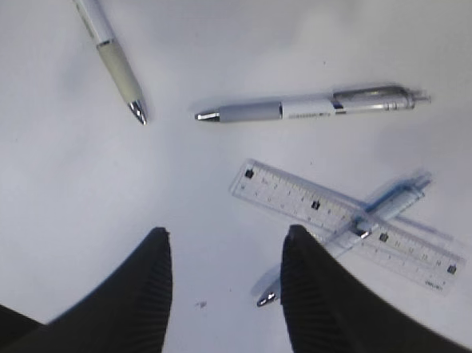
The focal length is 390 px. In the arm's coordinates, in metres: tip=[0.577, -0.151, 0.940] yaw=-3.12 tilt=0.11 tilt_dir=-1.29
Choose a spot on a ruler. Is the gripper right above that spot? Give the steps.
Ruler: pixel (307, 203)
Where the gripper would land: (226, 124)
Offset right in the image ≈ 0.055 m
Offset up in the image ≈ -0.053 m
Image right, in the arm's axes = (cos(yaw), sin(yaw)) = (cos(-3.12), sin(-3.12)) = (-1.000, -0.022)
Image up, in the arm's axes = (-sin(yaw), cos(yaw)) = (0.022, -1.000)
Move = offset right × image right + offset up × image up = 0.055 × (-1.000, -0.022) + (-0.053) × (0.022, -1.000) = (-0.056, 0.052) m
Goal = tip + move = (0.577, -0.151) + (-0.056, 0.052) = (0.521, -0.099) m
Distance to move = √((-0.056)² + 0.052²) = 0.076 m
Lined up (within 0.02 m)? 0.076 ≥ 0.02, so no
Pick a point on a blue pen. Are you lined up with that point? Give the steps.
Blue pen: pixel (390, 198)
Where the gripper would land: (226, 124)
Offset right in the image ≈ 0.111 m
Offset up in the image ≈ -0.049 m
Image right, in the arm's axes = (cos(yaw), sin(yaw)) = (cos(-3.12), sin(-3.12)) = (-1.000, -0.022)
Image up, in the arm's axes = (-sin(yaw), cos(yaw)) = (0.022, -1.000)
Move = offset right × image right + offset up × image up = 0.111 × (-1.000, -0.022) + (-0.049) × (0.022, -1.000) = (-0.112, 0.047) m
Goal = tip + move = (0.577, -0.151) + (-0.112, 0.047) = (0.465, -0.104) m
Distance to move = √((-0.112)² + 0.047²) = 0.121 m
Lined up (within 0.02 m)? 0.121 ≥ 0.02, so no
